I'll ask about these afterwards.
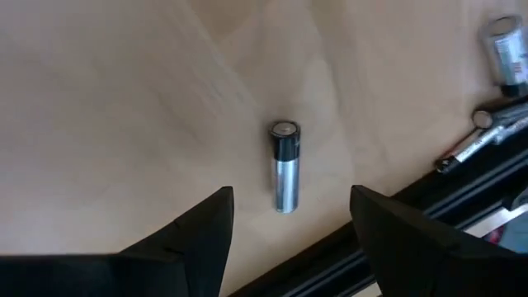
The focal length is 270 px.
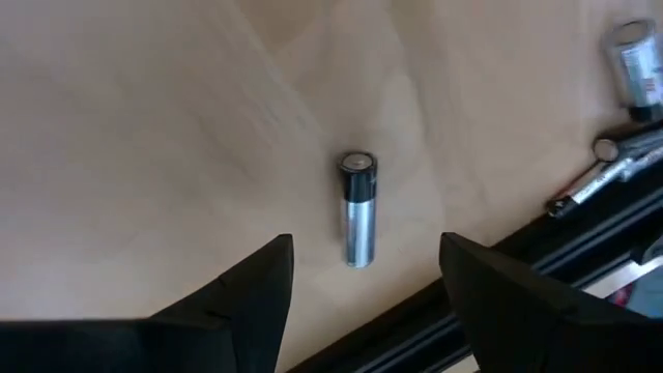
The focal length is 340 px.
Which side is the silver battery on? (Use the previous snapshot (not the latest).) right
